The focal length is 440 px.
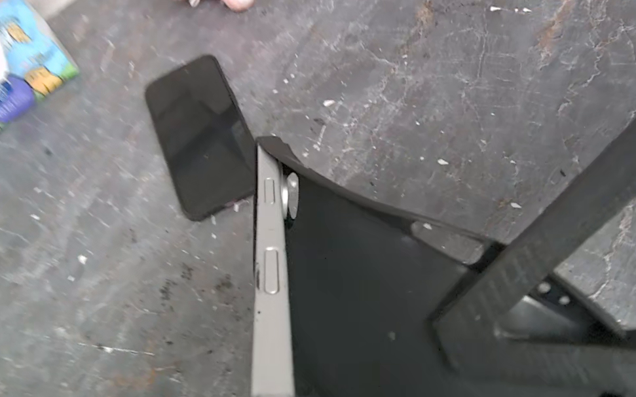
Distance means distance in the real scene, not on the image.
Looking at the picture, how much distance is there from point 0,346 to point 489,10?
47.3 cm

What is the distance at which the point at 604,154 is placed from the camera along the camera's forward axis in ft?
0.339

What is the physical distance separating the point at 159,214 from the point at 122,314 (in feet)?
0.263

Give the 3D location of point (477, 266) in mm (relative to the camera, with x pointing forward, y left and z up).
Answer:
(123, -42, -18)

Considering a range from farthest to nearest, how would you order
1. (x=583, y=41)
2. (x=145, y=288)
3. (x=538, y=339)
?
(x=583, y=41), (x=145, y=288), (x=538, y=339)

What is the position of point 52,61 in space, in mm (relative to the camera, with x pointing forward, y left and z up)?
(414, 260, 124)

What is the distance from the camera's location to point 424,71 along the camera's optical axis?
0.381m

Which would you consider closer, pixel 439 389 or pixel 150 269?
pixel 439 389

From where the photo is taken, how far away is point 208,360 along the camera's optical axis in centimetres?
28.6

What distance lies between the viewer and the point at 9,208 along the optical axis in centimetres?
36.9

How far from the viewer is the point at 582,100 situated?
1.144 feet

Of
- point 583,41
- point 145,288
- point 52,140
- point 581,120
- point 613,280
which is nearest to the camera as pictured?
point 613,280

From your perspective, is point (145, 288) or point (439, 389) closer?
point (439, 389)

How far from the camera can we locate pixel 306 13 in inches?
17.08

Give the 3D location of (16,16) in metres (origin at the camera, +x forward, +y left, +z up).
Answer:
(0.405, 0.290, 0.162)

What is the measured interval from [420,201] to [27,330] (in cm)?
31.0

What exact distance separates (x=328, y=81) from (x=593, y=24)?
210 millimetres

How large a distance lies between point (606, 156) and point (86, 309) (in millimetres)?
331

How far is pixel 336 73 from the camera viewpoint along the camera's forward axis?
39.3cm

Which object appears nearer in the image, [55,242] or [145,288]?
[145,288]

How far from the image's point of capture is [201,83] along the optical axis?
395 mm

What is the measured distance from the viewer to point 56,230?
35.1cm

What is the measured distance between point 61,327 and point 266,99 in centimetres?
24.1
